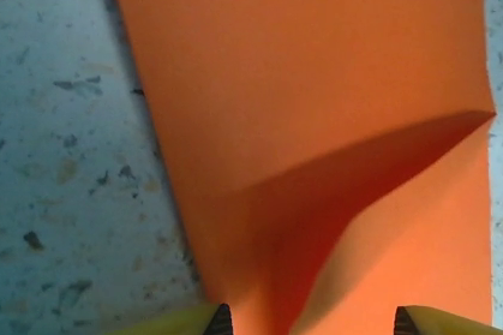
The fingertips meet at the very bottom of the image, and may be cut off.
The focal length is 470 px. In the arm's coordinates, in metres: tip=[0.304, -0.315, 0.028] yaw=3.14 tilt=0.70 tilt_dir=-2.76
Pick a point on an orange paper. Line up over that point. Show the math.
Orange paper: pixel (301, 4)
Spot straight below the gripper: (271, 297)
Error right in the image ≈ 0.009 m
Error up in the image ≈ 0.063 m
Image right, in the arm's axes = (cos(yaw), sin(yaw)) = (cos(3.14), sin(3.14)) = (-1.000, 0.002)
Image up, in the arm's axes = (-sin(yaw), cos(yaw)) = (-0.002, -1.000)
Move = error right × image right + error up × image up = 0.009 × (-1.000, 0.002) + 0.063 × (-0.002, -1.000) = (-0.009, -0.063) m
Target = tip + move = (0.304, -0.315) + (-0.009, -0.063) = (0.295, -0.378) m
Distance to move = √((-0.009)² + (-0.063)²) = 0.064 m
Lined up already (within 0.02 m)? 0.064 ≥ 0.02, so no
